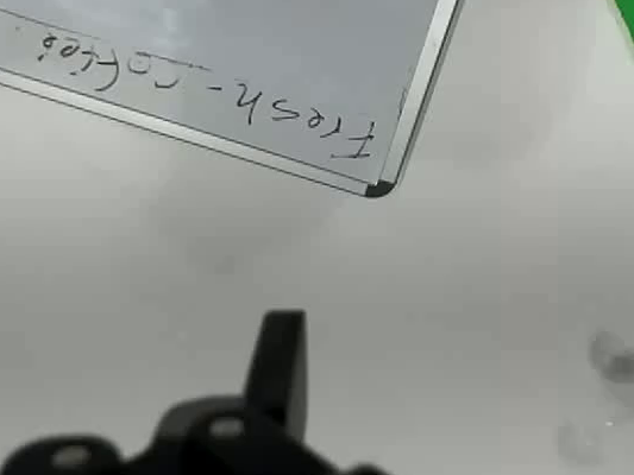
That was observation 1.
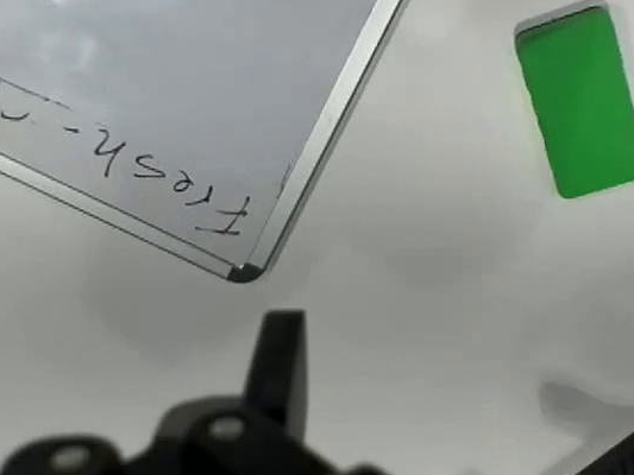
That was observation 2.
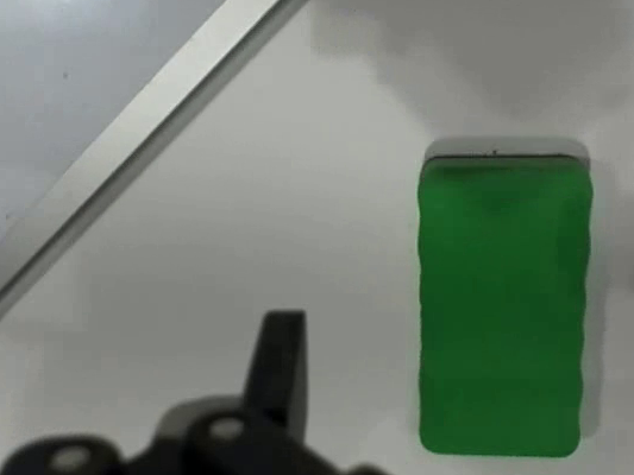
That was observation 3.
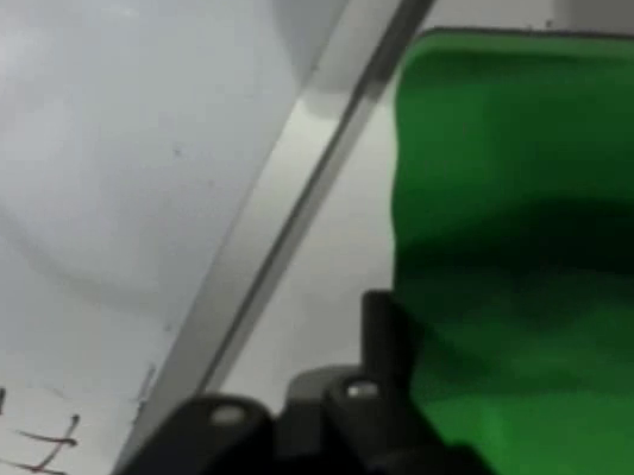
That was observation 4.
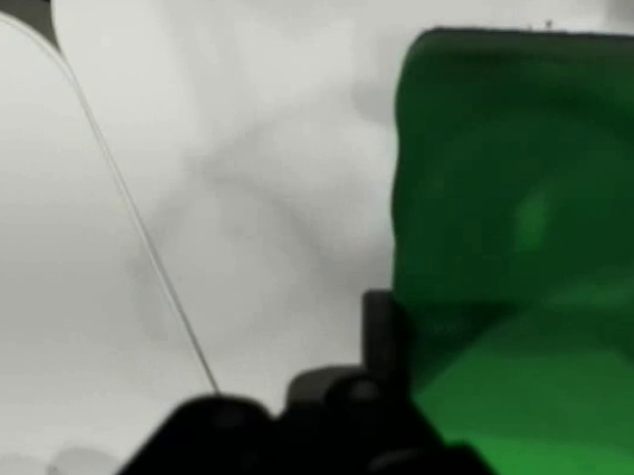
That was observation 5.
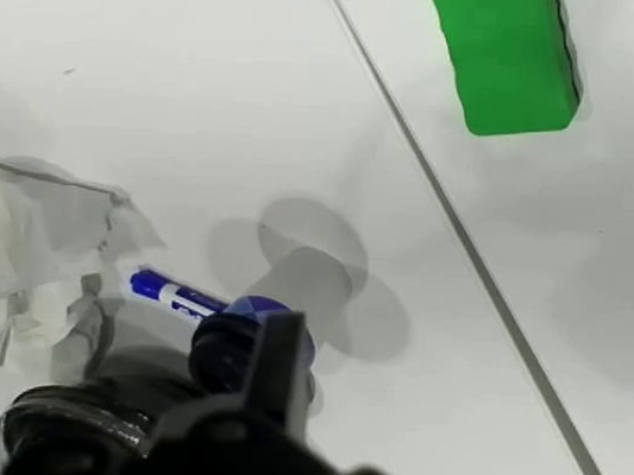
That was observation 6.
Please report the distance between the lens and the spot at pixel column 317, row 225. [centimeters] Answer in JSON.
{"answer_cm": 55.8}
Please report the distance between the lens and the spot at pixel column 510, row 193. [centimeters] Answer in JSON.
{"answer_cm": 47.3}
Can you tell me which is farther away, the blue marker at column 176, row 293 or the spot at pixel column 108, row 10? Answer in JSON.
{"answer": "blue marker at column 176, row 293"}
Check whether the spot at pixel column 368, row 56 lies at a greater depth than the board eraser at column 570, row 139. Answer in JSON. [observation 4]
{"answer": true}
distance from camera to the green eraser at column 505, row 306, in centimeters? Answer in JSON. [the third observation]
{"answer_cm": 28.2}
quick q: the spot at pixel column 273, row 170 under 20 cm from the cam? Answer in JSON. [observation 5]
{"answer": false}
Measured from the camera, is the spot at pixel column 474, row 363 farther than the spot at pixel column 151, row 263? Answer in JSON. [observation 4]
{"answer": false}
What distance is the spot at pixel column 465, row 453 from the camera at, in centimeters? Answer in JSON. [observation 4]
{"answer_cm": 10.1}
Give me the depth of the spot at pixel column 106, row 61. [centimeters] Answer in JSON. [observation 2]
{"answer_cm": 54.3}
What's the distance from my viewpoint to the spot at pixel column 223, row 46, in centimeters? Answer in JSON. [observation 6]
{"answer_cm": 51.1}
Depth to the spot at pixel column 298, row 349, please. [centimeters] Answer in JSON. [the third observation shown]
{"answer_cm": 14.1}
